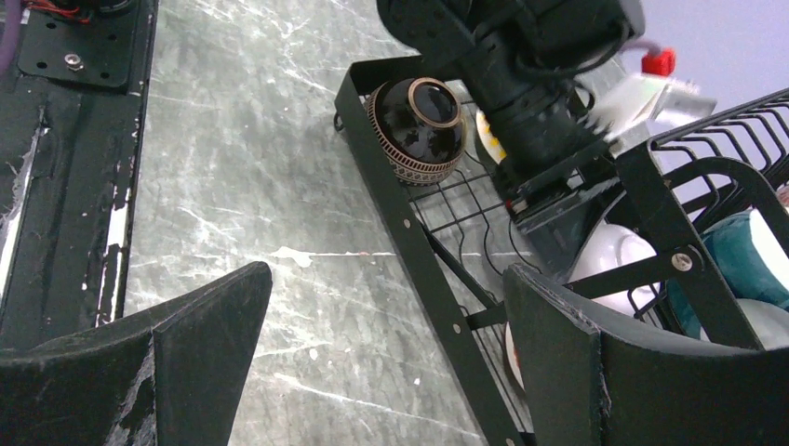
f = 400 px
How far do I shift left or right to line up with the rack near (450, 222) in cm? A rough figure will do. 5 to the right
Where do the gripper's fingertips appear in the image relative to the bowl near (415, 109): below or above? below
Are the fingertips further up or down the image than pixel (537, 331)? up
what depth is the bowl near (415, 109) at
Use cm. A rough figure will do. 35
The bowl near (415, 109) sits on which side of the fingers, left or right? right
